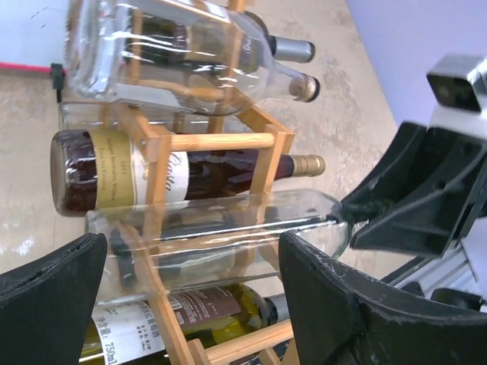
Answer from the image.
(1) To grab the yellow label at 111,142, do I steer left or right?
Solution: Left.
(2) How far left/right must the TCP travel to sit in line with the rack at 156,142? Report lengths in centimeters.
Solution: 2.7 centimeters to the left.
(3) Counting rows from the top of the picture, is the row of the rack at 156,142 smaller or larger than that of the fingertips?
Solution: Smaller.
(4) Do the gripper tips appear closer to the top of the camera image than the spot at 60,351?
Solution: Yes.
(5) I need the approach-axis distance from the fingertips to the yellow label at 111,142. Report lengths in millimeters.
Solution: 122 millimeters.
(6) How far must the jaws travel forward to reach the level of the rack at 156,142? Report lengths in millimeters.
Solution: 93 millimeters.
